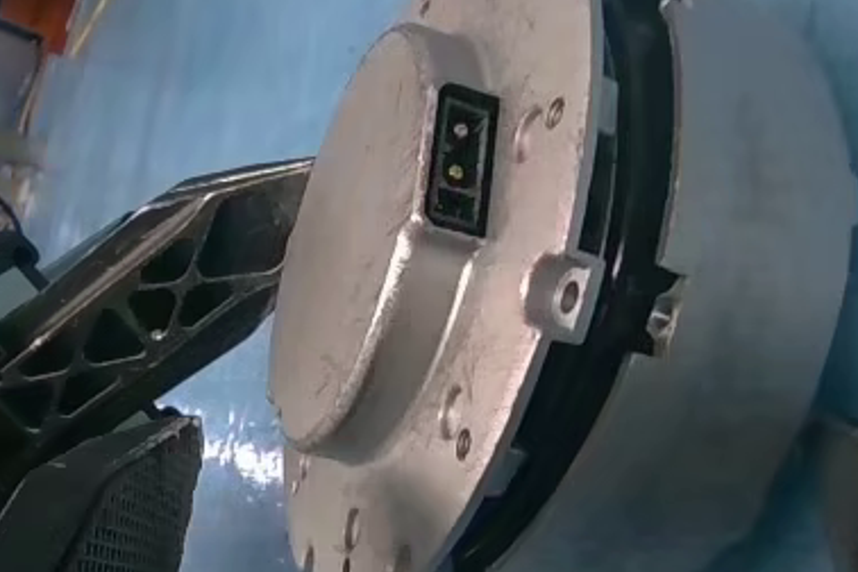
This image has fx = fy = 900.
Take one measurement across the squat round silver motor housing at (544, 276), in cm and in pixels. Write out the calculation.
Physical size ~ 6.8 cm
Edge pixels: (305, 200), (820, 365)
Apparent size = sqrt((820 - 305)**2 + (365 - 200)**2) = 541 px
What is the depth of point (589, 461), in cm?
8.8
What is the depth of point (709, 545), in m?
0.100
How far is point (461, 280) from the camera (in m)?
0.094
